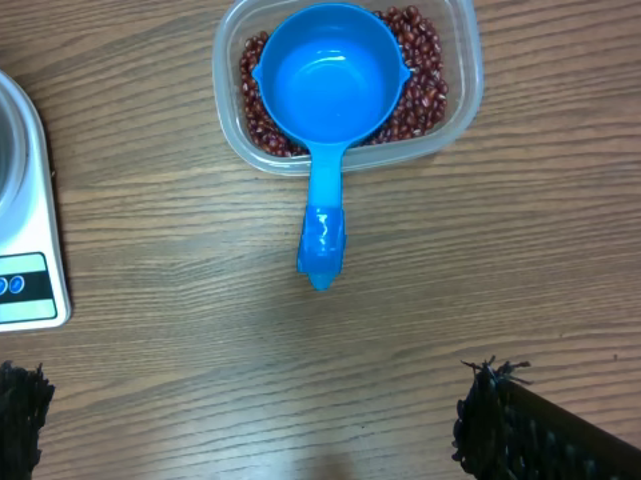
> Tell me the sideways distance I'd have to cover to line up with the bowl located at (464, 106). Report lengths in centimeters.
12.3 centimetres to the right.
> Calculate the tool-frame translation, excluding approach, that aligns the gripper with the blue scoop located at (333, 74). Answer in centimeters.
4.9 centimetres to the right; 5.0 centimetres up.
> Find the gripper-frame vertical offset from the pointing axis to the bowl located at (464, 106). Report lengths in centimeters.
3.6 centimetres up.
